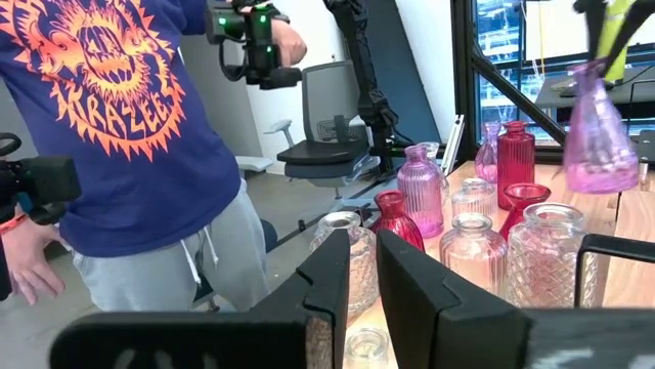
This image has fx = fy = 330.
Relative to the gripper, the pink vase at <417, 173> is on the right.
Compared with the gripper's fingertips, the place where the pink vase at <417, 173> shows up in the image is higher.
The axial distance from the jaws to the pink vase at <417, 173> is 34.5 cm.
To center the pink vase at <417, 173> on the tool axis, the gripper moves 10.5 cm to the right and 9.2 cm down.
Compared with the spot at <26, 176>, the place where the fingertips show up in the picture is lower.
